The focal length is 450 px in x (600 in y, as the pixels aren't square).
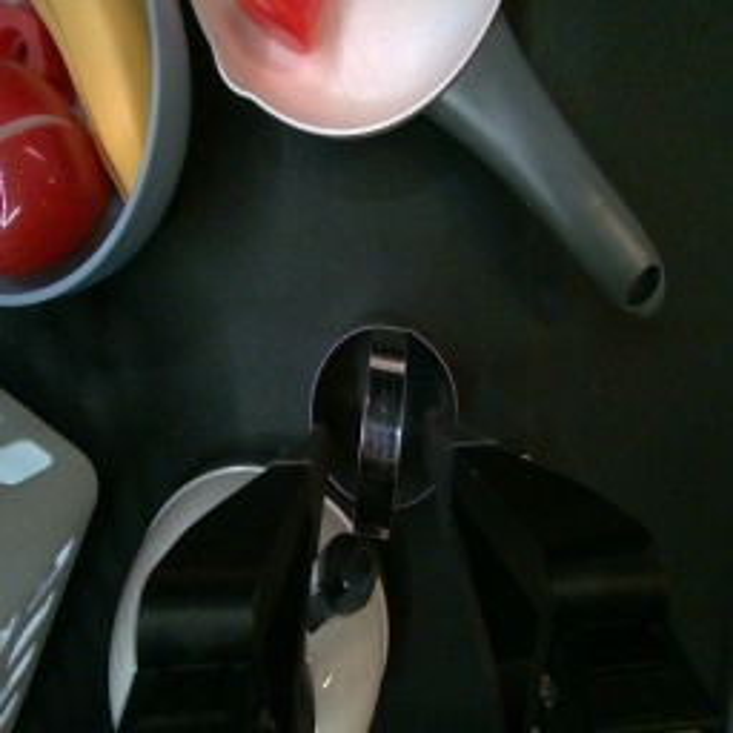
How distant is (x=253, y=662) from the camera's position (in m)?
0.07

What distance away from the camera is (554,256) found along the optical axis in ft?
0.62

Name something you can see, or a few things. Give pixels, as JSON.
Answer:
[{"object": "white kettle", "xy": [353, 665]}]

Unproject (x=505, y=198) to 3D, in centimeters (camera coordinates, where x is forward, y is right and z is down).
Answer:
(18.6, 5.7, -5.3)

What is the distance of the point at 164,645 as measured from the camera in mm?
68

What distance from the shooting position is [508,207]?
186 mm

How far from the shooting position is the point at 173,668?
0.07m

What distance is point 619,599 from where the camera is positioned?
0.233ft

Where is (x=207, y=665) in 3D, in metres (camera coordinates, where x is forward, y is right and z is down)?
(0.069, -0.025, 0.034)

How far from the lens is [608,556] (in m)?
0.07

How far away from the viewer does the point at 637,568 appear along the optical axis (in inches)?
2.82
